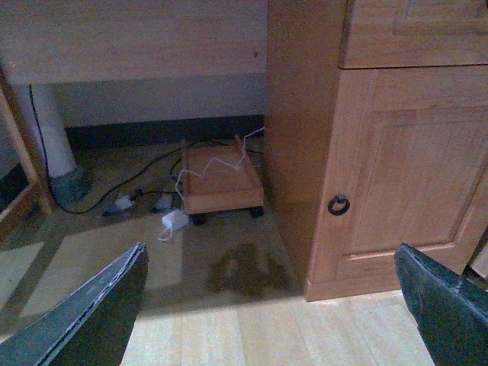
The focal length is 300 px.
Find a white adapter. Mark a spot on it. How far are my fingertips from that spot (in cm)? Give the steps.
Where the fingertips would meet: pixel (268, 254), depth ~ 10.0 cm
White adapter: pixel (174, 220), depth ~ 92.5 cm
Forward = object depth - fingertip depth = 92.5 - 10.0 = 82.5 cm
Right of the fingertips ~ -21.9 cm
Down from the fingertips ~ 8.1 cm
Straight-line distance = sqrt(forward**2 + right**2 + down**2) = sqrt(82.5**2 + (-21.9)**2 + 8.1**2) = 85.7 cm
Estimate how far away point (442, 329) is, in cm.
8.0
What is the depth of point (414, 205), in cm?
60.1
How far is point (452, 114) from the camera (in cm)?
50.8
